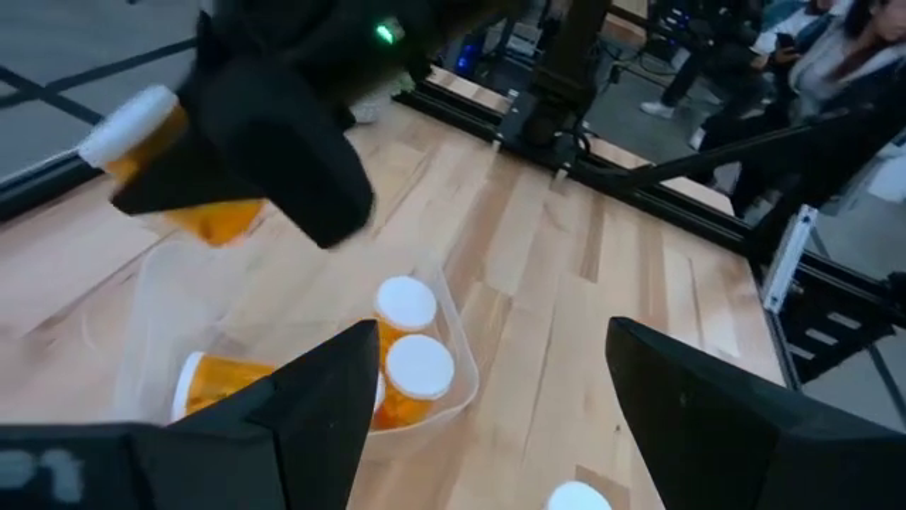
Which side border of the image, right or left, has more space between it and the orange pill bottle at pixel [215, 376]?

right

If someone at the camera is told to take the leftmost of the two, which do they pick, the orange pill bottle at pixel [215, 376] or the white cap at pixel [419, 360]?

the orange pill bottle

